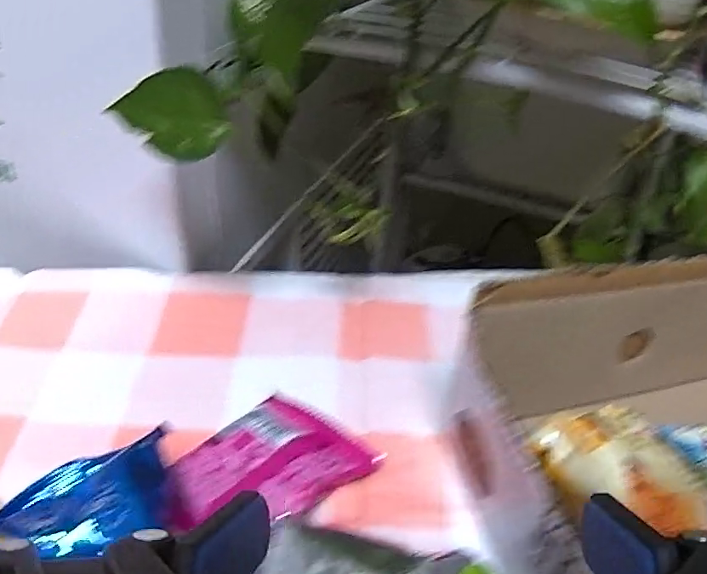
(1) how far away is the pink-and-white checked cloth located at <111, 359> from the camera in this shot
Use m. Return JSON.
Solution: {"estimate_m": 0.343}
(2) how far away is pixel <256, 123> from the camera in this shot
Use m. Return JSON.
Solution: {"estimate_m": 0.444}
(3) how far away is the blue foil bag located at <86, 505> from the camera in this shot
Use m. Return JSON.
Solution: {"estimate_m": 0.201}
(4) how far away is pixel <613, 418> from the camera in this shot
Use m. Return JSON.
Solution: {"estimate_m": 0.239}
(5) how far away is pixel <219, 417> from the camera in this shot
Use m. Return JSON.
Solution: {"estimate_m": 0.309}
